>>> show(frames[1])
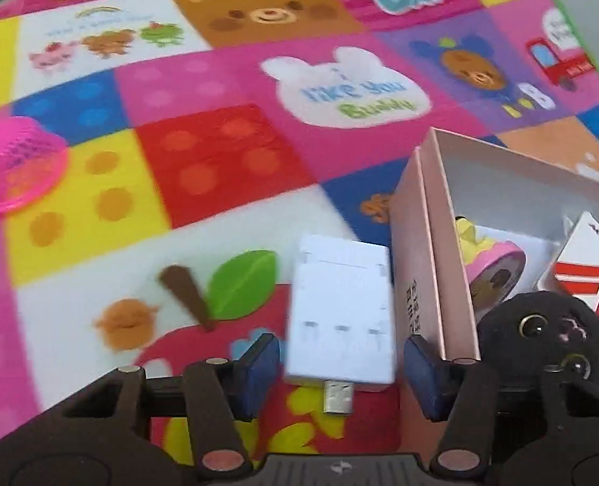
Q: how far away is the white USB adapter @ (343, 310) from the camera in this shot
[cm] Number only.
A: 18.2
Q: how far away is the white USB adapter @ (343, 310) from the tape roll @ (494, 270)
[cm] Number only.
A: 7.3
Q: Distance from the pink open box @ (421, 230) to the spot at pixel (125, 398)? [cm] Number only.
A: 14.2
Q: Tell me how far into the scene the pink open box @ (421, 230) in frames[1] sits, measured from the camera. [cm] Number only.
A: 17.5
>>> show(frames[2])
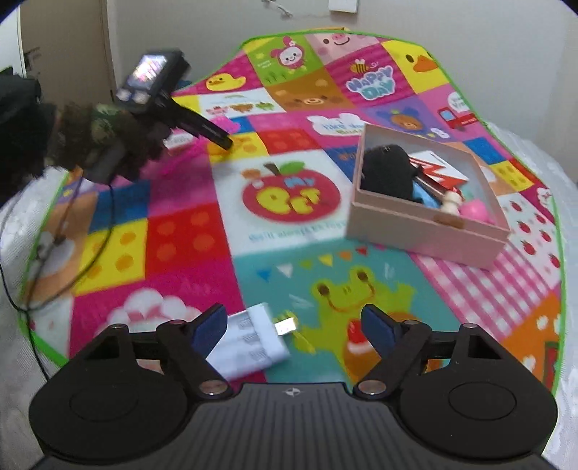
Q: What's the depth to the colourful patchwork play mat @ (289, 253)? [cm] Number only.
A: 28.6
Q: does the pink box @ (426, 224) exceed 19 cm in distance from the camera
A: Yes.
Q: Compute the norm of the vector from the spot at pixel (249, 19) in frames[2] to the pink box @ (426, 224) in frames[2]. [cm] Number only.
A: 150.2
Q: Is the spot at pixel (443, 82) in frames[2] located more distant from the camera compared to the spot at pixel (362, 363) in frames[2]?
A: Yes.
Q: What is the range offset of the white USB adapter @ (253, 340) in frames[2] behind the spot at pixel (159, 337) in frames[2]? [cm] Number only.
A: 12.8
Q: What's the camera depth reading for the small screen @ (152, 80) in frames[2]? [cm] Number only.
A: 23.5
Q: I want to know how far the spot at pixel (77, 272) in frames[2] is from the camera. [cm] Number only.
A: 24.5
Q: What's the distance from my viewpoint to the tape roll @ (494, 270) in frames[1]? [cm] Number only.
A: 16.8
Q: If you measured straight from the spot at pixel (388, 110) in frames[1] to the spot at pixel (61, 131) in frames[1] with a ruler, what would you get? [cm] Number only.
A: 26.2
